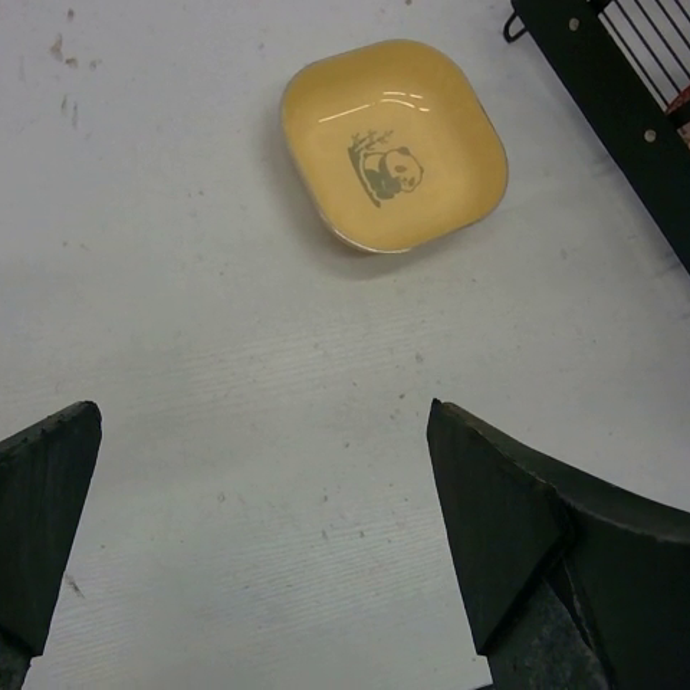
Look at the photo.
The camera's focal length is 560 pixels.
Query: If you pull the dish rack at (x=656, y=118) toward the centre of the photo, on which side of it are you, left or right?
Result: left
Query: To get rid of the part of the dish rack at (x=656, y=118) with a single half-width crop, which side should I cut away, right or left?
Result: right
